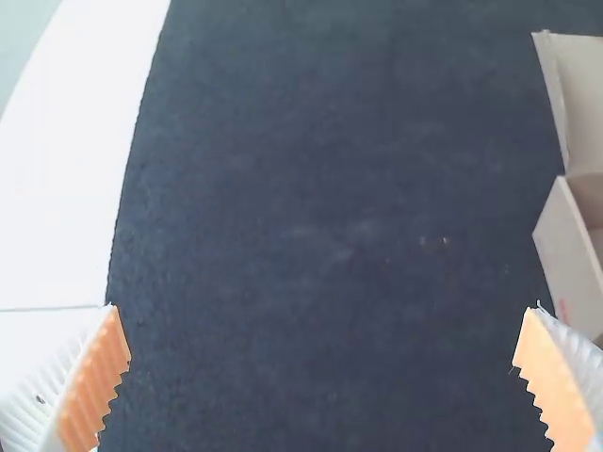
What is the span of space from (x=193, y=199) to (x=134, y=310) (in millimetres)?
124

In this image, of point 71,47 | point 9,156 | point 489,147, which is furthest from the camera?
point 71,47

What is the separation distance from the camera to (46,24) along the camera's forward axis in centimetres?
75.7

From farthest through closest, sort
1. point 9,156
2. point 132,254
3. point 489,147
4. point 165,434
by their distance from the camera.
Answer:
point 9,156, point 489,147, point 132,254, point 165,434

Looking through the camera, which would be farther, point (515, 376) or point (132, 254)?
point (132, 254)

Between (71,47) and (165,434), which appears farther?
(71,47)

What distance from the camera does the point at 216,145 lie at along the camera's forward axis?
1.709 ft

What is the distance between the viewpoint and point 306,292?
427 mm

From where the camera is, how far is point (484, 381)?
37.5 centimetres

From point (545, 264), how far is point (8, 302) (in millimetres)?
532

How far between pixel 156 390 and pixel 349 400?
0.154 meters

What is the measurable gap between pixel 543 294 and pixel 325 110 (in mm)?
291

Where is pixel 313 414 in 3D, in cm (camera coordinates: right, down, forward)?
(-0.9, 13.4, 37.0)

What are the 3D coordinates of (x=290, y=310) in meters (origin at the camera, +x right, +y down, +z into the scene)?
(-0.028, 0.061, 0.419)

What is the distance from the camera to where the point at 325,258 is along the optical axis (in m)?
0.442

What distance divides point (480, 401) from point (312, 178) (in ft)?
0.837

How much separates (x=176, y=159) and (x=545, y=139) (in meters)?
0.389

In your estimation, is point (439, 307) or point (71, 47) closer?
point (439, 307)

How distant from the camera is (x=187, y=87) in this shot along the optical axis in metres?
0.578

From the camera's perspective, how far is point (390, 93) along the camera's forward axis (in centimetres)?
54.7

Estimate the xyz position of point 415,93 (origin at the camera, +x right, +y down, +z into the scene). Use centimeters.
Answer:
(10.0, -15.5, 54.6)

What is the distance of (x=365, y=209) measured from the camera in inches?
18.39

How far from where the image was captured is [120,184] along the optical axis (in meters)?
0.514
